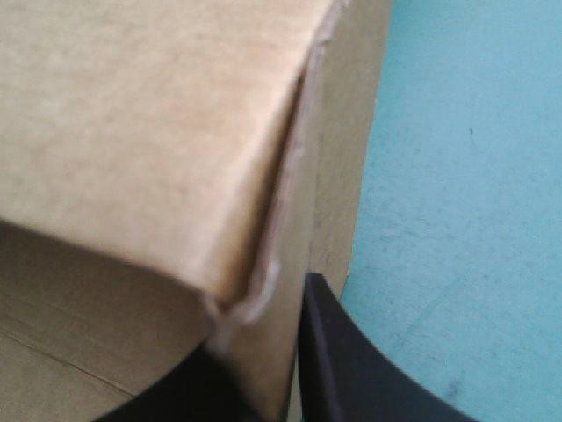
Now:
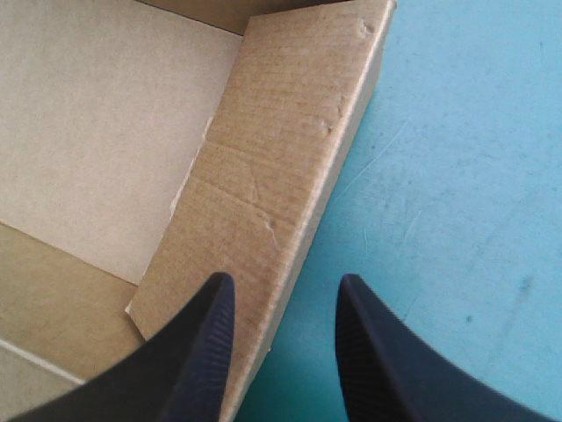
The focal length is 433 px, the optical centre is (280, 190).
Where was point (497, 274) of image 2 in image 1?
[419, 373]
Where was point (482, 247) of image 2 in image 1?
[403, 337]
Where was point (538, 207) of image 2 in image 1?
[468, 296]
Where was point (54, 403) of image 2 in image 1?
on the gripper
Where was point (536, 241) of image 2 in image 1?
[465, 336]
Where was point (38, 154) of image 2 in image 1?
out of view
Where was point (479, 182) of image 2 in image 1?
[403, 260]
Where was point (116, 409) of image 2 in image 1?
on the gripper
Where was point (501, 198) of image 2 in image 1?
[427, 281]
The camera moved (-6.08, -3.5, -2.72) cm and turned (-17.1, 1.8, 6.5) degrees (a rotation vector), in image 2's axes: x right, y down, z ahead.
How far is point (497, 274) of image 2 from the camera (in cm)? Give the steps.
In image 1: (419, 373)
Lens distortion: small
With the camera's turn undone = (419, 373) rotated by (17.1, -1.8, -6.5) degrees = (406, 219)
Disparity in x = 406 - 497 = -91 px
Pixels from centre = 406 - 280 = 126 px
Depth = (focal length * move right - pixels from centre * move ahead) / disparity = (433 * (-6.08) - 126 * (-2.72)) / (-91) = (-2632.64 - (-342.72)) / (-91) = -2289.92 / (-91) = 25.2 cm
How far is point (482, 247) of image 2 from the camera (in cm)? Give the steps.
In image 1: (403, 337)
Lens distortion: small
With the camera's turn undone = (403, 337) rotated by (17.1, -1.8, -6.5) degrees = (391, 189)
Disparity in x = 391 - 482 = -91 px
Pixels from centre = 391 - 280 = 111 px
Depth = (focal length * move right - pixels from centre * move ahead) / disparity = (433 * (-6.08) - 111 * (-2.72)) / (-91) = (-2632.64 - (-301.92)) / (-91) = -2330.72 / (-91) = 25.6 cm
